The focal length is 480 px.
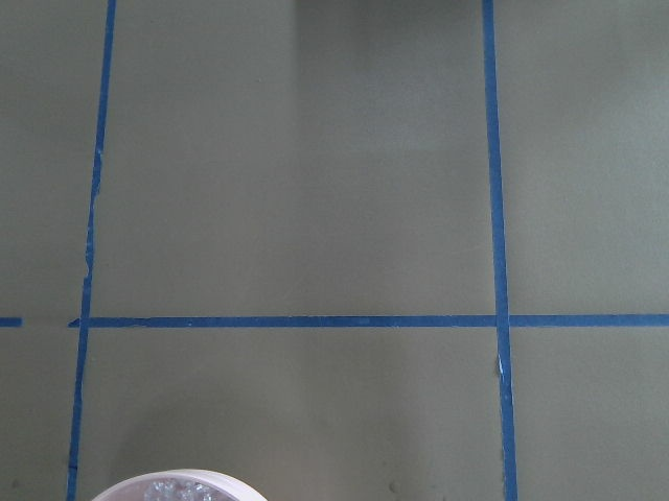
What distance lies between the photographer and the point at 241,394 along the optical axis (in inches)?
17.72

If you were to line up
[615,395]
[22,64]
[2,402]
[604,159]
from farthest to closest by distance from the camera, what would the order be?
[22,64] > [2,402] > [604,159] > [615,395]

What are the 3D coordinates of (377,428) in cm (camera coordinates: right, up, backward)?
(3.7, -15.8, -42.5)

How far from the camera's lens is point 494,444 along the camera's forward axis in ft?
1.340

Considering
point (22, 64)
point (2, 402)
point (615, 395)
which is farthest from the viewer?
point (22, 64)

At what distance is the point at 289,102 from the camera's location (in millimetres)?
486

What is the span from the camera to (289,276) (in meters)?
0.459

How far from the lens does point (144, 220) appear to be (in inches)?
19.41

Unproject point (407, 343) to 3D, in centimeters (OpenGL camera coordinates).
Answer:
(6.4, -8.5, -43.2)

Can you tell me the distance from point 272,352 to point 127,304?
15.8 centimetres

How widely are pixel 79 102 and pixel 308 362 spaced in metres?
0.377

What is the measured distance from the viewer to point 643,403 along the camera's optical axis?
0.395 meters

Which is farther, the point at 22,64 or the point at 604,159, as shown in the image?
the point at 22,64

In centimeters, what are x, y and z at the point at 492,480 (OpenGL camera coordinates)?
(13.2, -19.4, -40.4)

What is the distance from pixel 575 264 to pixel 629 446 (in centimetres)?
15.3

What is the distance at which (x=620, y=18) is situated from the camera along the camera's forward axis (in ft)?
1.459

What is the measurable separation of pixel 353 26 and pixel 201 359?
1.188 feet

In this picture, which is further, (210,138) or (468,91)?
(210,138)

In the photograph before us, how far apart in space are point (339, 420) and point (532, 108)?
0.335 metres

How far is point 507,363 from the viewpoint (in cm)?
41.6

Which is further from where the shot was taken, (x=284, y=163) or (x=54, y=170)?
(x=54, y=170)

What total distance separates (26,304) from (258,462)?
0.961 ft

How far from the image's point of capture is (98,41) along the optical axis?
1.755ft
